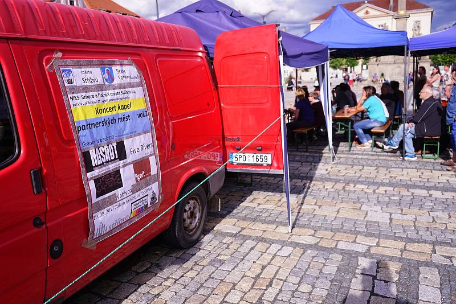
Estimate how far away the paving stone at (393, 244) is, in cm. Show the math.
Opposite edges: (379, 241), (404, 245)
True size ≈ 31.1 cm
Size in pixels = √((404 − 379)² + (245 − 241)²) = 25 px
Focal length ≈ 380 px
Depth = focal length × true size ÷ size in pixels = 380 × 31.1 ÷ 25 = 472.7 cm
